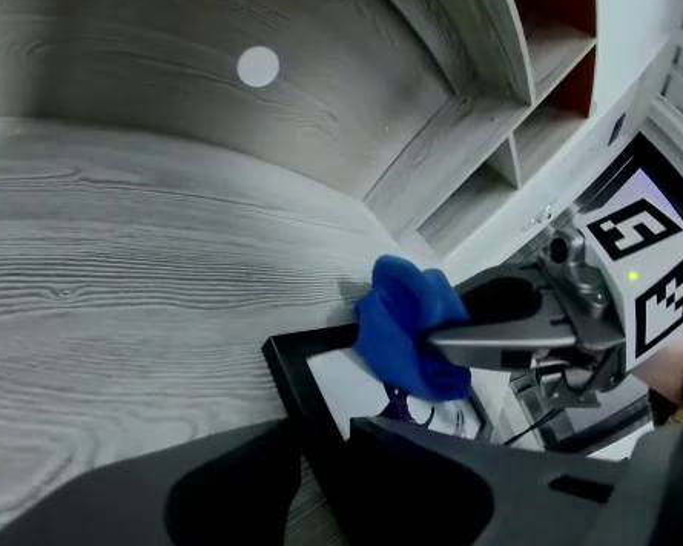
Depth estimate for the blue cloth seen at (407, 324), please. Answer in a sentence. The blue cloth seen at (407, 324) appears at a camera distance of 161 millimetres.
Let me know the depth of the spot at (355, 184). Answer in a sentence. The estimated depth of the spot at (355, 184) from the camera is 455 millimetres.
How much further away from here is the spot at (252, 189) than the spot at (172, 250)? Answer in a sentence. The camera's distance to the spot at (252, 189) is greater than its distance to the spot at (172, 250) by 117 millimetres.
